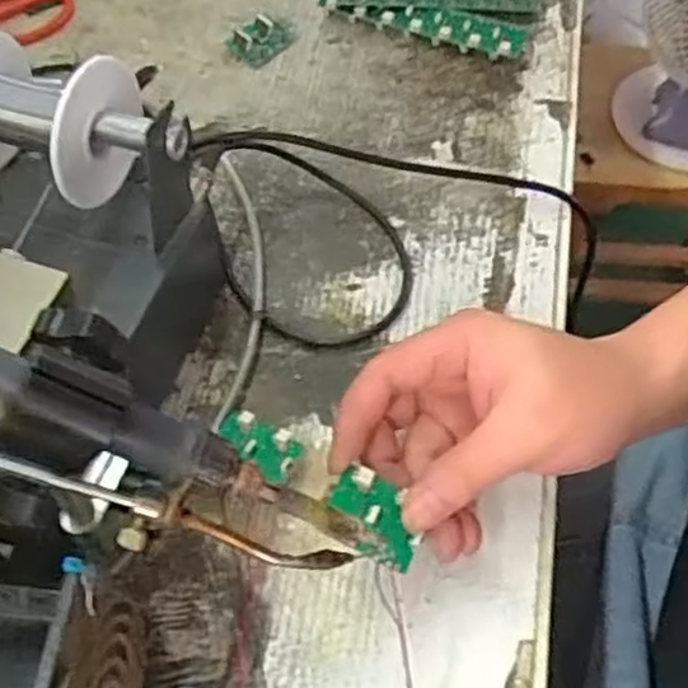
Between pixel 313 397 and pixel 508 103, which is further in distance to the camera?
pixel 508 103

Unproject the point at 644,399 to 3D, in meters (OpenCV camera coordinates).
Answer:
(0.124, 0.023, 0.350)

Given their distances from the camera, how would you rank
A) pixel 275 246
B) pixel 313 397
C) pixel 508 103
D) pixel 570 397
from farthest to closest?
pixel 508 103 > pixel 275 246 > pixel 313 397 > pixel 570 397

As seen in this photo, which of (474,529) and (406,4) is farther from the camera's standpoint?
(406,4)

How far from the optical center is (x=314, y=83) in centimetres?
51.8

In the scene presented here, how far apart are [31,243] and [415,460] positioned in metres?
0.190

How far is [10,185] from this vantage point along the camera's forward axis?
0.389 m

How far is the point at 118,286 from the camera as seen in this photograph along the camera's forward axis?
0.367 metres

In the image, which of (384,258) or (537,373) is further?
(384,258)

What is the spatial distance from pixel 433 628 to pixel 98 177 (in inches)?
9.44

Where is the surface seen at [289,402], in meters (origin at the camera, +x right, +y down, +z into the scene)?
(-0.027, 0.028, 0.413)

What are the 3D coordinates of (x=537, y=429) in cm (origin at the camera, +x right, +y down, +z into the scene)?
(7.6, 3.3, 33.3)

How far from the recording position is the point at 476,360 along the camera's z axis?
1.125 feet

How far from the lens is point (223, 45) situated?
0.528m

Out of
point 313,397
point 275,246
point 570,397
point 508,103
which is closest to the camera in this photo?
point 570,397

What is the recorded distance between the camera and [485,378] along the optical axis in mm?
341

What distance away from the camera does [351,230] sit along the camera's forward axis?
460 mm

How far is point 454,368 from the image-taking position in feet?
1.139

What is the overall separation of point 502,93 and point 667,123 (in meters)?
0.442

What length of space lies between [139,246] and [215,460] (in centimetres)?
14.5

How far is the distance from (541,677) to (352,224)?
0.242 metres

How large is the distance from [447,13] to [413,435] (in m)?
0.292

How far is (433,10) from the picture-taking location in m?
0.519
